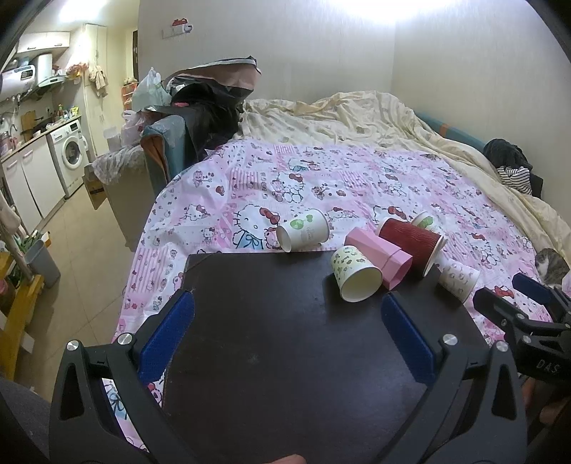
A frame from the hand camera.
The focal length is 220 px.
Which one's nearer, the green heart at 308,219 or the dark board at 286,339?
The dark board
depth of the dark red ribbed cup at 410,241
Use cm. A rough figure will do.
36 centimetres
Find the distance between the pink Hello Kitty sheet at 339,186 and the camera. Use cm. A rough figure will do.
61 centimetres
Is the cream duvet at 357,114 more in the foreground than the yellow-patterned paper cup at 353,275? True or false?
False
depth of the pink faceted cup at 380,254
Use cm. A rough figure will do.
33 centimetres
